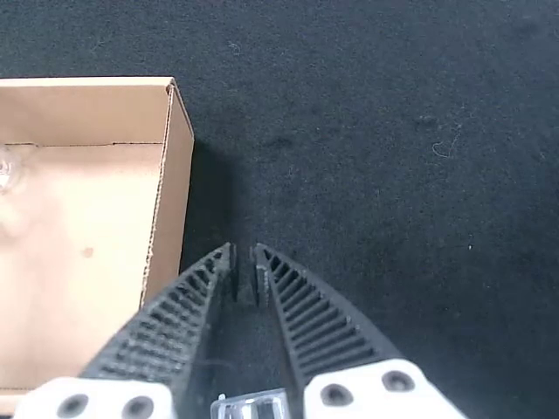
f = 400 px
Going straight from the surface at (441, 367) to the surface at (446, 122) covers 0.139m.
The distance from the camera to the box wall located at (170, 191) is 0.193m.
Along the depth axis, the surface at (353, 32) lies beyond the surface at (517, 239) by 0.069m.
The distance from the camera to the surface at (407, 114) comes out to 0.244m.
Measured from the camera, the surface at (465, 381) is 0.180m away.
The surface at (446, 122) is farther from the camera than the surface at (441, 367) by 0.057m.
As the crow flies, the surface at (465, 381) to the box wall located at (170, 191) is 0.163m.
The camera sees the surface at (295, 24) at a depth of 0.282m.
